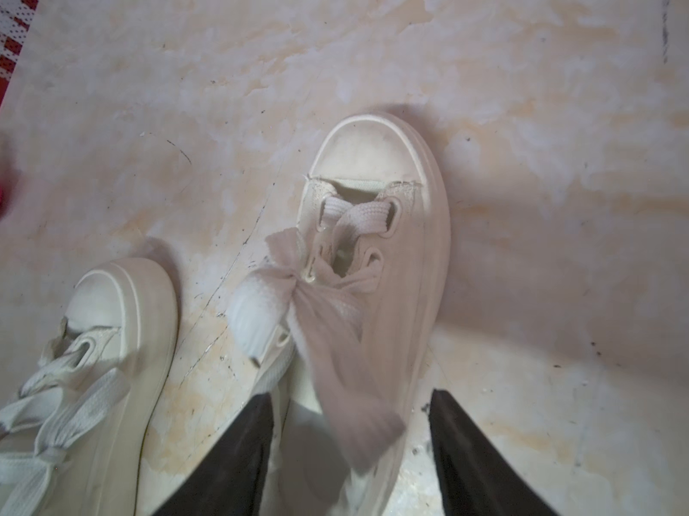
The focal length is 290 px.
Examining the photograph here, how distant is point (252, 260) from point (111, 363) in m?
0.124

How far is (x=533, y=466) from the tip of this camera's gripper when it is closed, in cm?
14.2

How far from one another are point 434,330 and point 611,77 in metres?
0.190

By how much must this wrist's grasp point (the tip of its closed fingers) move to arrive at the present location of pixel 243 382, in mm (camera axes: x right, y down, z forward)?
(-82, 43, 138)

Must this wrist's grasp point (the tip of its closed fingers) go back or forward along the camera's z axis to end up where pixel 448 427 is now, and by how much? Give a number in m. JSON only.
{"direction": "back", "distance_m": 0.019}

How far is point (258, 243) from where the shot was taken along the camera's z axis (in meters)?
0.250

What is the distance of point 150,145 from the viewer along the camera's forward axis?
1.035ft

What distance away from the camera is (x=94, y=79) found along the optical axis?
0.369 metres

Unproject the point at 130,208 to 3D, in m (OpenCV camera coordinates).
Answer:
(-0.228, -0.050, 0.309)

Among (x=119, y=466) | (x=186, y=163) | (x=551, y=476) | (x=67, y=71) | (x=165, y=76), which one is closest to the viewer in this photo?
(x=551, y=476)

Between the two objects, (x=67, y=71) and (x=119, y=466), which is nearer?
(x=119, y=466)

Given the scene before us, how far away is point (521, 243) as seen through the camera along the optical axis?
0.185 meters

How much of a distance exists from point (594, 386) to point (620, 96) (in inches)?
6.56

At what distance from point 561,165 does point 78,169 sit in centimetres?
49.1

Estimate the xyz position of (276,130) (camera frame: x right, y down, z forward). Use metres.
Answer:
(-0.062, -0.109, 0.263)

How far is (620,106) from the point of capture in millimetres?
178

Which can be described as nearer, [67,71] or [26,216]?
[26,216]

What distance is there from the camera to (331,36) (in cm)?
26.0

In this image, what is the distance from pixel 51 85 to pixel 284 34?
36.7 cm

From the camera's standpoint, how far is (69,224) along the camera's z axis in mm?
337

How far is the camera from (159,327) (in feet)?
0.796

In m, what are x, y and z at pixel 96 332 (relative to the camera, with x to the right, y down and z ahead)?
(-0.186, 0.052, 0.218)

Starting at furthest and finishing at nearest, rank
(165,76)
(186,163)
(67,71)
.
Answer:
(67,71) > (165,76) > (186,163)

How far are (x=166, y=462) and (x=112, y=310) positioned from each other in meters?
0.126

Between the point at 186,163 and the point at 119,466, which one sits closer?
the point at 119,466

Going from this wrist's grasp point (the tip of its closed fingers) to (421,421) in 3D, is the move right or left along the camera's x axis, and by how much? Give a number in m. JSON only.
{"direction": "right", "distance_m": 0.048}

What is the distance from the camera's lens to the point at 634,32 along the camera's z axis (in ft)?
0.596
